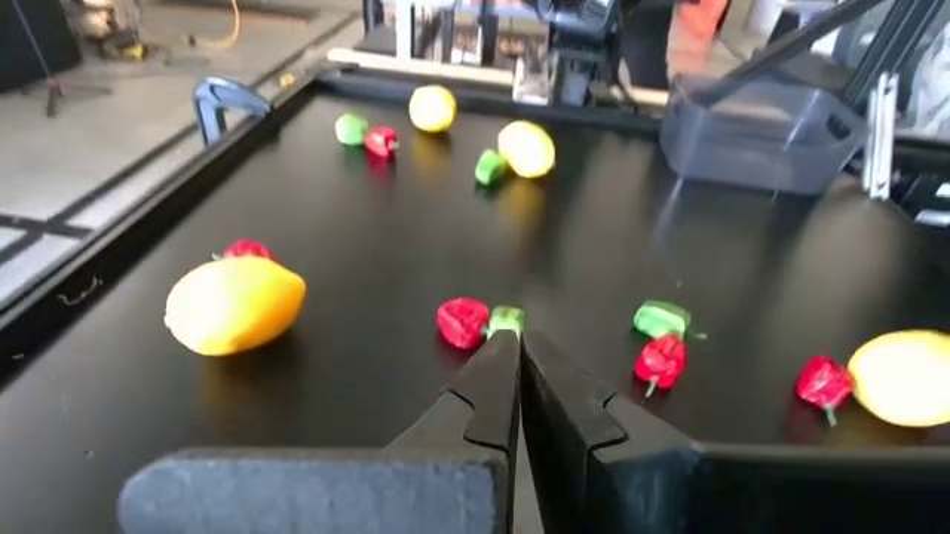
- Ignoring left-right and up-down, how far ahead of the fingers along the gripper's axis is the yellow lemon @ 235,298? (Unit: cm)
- 16.4 cm.
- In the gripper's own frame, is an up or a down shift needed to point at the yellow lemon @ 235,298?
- Down.
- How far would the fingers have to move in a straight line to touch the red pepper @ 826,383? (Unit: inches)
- 11.6 in.
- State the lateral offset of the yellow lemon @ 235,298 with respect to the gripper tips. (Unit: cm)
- Left: 15.5 cm.
